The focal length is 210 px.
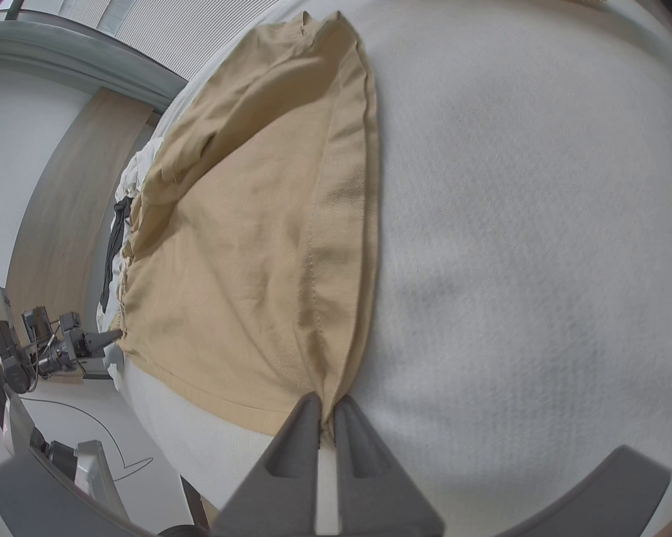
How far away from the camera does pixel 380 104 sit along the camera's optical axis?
9.0 centimetres

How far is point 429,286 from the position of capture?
6.6 centimetres

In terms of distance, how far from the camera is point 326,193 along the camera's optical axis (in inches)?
3.27

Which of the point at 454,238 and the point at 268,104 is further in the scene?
the point at 268,104

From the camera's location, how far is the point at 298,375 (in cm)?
8.8

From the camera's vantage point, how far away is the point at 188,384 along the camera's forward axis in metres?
0.136

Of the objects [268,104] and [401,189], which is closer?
[401,189]

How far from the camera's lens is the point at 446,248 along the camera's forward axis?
0.066 meters

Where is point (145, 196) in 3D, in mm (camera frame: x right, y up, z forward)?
(-211, 85, 183)

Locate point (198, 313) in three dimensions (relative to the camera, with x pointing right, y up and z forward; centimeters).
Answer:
(-10.5, -3.3, 14.3)

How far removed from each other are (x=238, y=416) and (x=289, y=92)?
209 millimetres

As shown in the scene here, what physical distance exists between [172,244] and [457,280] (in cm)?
26.4

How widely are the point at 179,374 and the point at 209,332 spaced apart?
68 mm

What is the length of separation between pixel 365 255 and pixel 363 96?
3.17 inches

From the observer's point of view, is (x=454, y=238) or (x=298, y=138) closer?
(x=454, y=238)

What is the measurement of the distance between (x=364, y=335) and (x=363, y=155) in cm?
7.1

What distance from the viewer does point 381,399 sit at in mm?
66

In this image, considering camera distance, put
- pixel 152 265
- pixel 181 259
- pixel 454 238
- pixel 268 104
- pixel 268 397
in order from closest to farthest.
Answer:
1. pixel 454 238
2. pixel 268 397
3. pixel 268 104
4. pixel 181 259
5. pixel 152 265

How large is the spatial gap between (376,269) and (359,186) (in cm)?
3.3

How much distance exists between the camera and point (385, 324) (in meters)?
0.071

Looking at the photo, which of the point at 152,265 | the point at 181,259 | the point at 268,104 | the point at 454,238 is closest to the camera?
the point at 454,238

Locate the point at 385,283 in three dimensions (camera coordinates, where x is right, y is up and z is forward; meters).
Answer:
(0.018, -0.005, 0.074)

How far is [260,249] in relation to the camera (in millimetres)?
109
